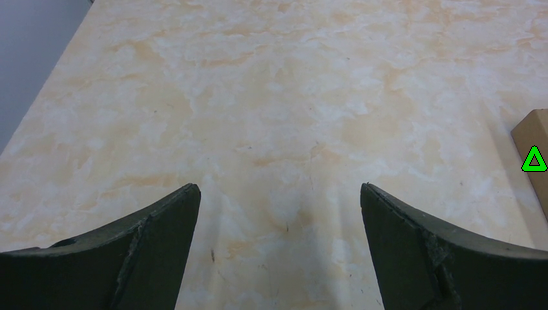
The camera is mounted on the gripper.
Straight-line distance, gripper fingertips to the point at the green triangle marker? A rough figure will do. Distance is 20 centimeters.
